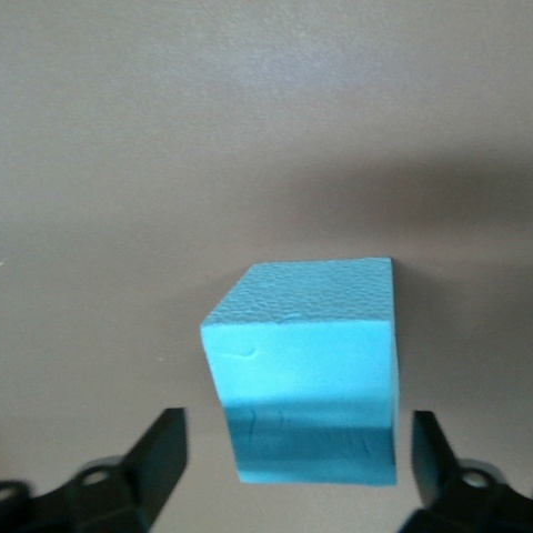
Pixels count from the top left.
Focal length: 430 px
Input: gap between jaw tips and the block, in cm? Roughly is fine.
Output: 5
